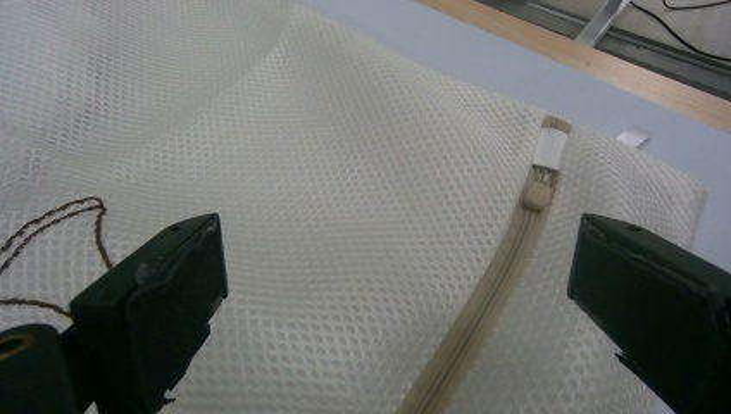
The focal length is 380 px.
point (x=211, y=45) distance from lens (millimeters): 225
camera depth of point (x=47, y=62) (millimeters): 194
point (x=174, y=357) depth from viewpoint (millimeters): 71
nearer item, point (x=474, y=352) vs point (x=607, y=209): point (x=474, y=352)
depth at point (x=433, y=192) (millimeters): 175
